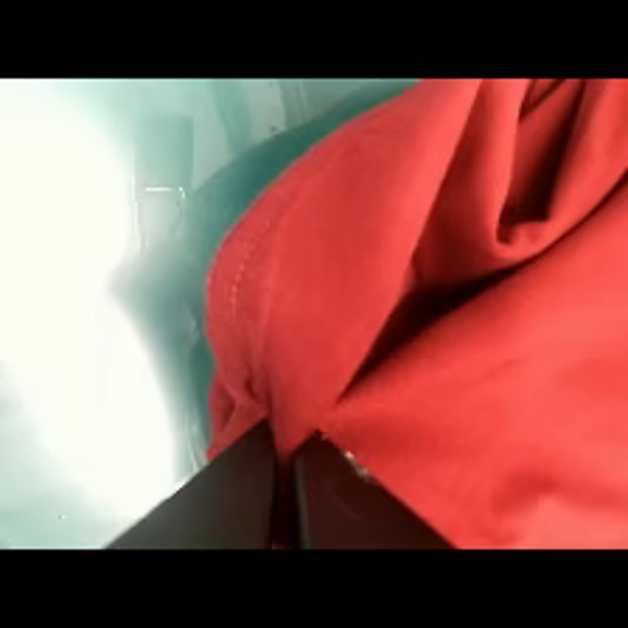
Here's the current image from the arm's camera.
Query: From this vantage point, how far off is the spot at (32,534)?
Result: 25.6 cm.
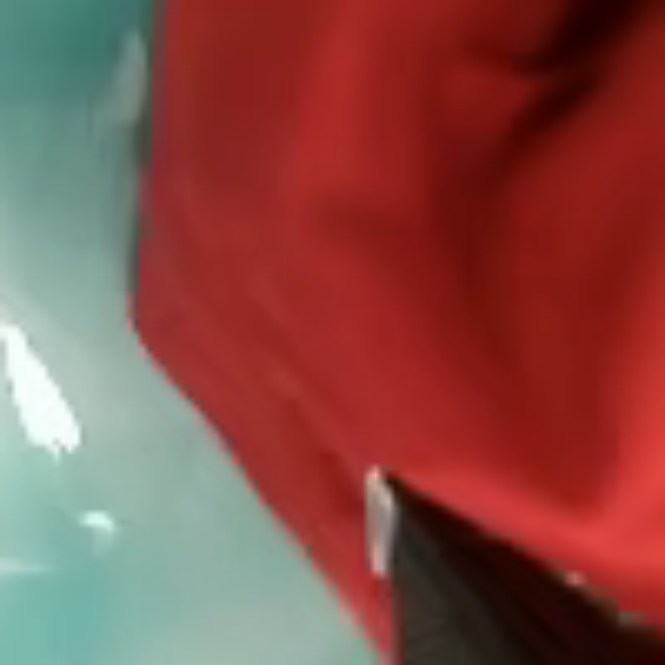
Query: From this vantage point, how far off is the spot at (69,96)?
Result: 28.6 cm.
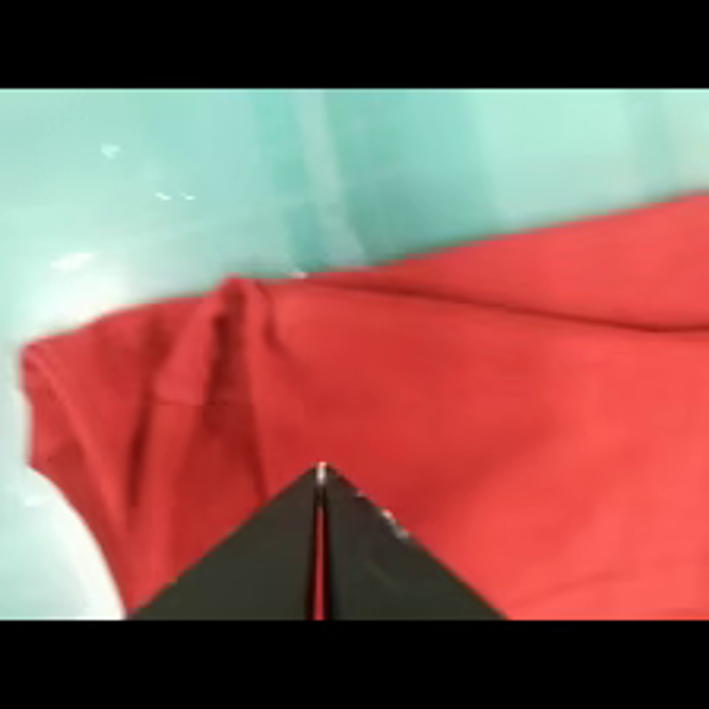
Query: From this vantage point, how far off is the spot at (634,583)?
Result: 28.4 cm.
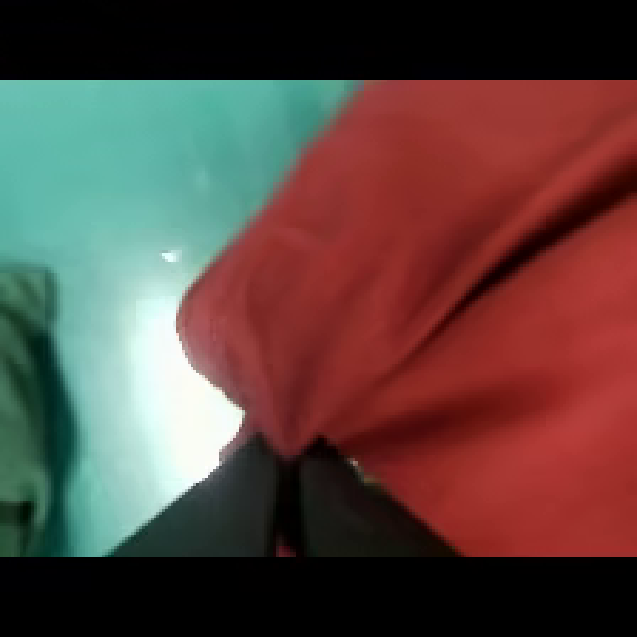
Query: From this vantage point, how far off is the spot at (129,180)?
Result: 34.9 cm.
